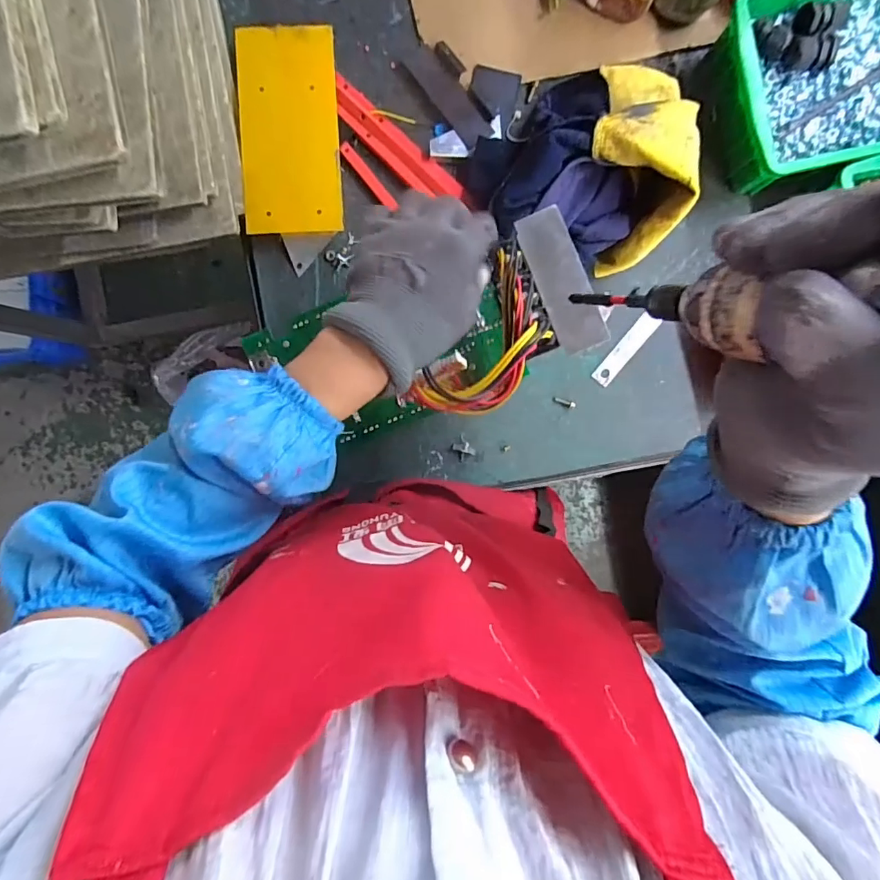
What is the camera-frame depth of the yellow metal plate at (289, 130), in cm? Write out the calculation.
Opposite edges: (282, 25), (294, 235)
True span parallel to the image plane ≈ 22.6 cm
Span in pixels = √((294 - 282)² + (235 - 25)²) = 210 px
Focal length ≈ 490 px
Depth = focal length · true span / span in pixels = 490 · 22.6 / 210 = 52.7 cm
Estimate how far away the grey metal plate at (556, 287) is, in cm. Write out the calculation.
Opposite edges: (533, 213), (589, 349)
True span parallel to the image plane ≈ 12.5 cm
Span in pixels = √((589 - 533)² + (349 - 213)²) = 147 px
Depth = focal length · true span / span in pixels = 490 · 12.5 / 147 = 41.7 cm
